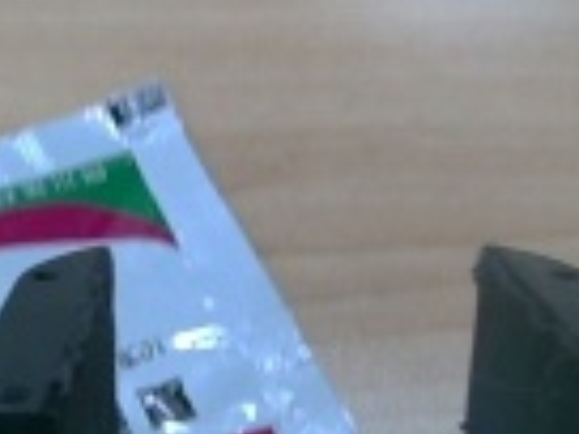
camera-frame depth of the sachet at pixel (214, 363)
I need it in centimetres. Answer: 13.2 cm.
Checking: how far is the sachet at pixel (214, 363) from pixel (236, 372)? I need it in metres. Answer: 0.003 m.
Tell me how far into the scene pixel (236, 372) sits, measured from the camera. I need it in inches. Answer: 5.2 in.
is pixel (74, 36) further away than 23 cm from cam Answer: No.
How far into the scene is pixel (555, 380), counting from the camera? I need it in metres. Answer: 0.080 m.
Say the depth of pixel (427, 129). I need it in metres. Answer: 0.159 m.
